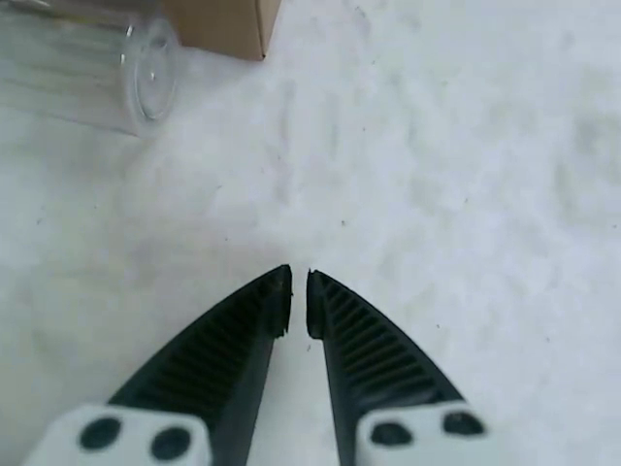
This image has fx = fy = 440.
Q: Is the point at <600, 325> more remote from the camera than the point at <130, 409>? Return JSON.
A: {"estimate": true}
Q: What depth would a depth sensor at the camera report for the point at <303, 24> in inches? Return JSON.
A: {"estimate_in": 6.9}
Q: Can you tell how far the point at <434, 434> is from the camera in inches? Return JSON.
A: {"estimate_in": 2.9}
Q: Nearer to camera: the point at <153, 397>, or the point at <237, 312>? Return JSON.
A: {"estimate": "point at <153, 397>"}
